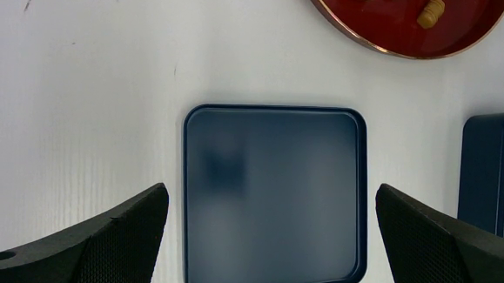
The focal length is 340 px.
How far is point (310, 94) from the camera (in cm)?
34.9
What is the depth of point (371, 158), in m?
0.37
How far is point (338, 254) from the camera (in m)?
0.36
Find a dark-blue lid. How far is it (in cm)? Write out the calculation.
Position in the image: (274, 149)
Edge pixels: (184, 204), (366, 204)
Span in pixels = 366 − 184 = 182 px
Real span ≈ 18.9 cm
Distance from the camera = focal length × real span ÷ span in pixels = 340 × 18.9 ÷ 182 = 35.3 cm
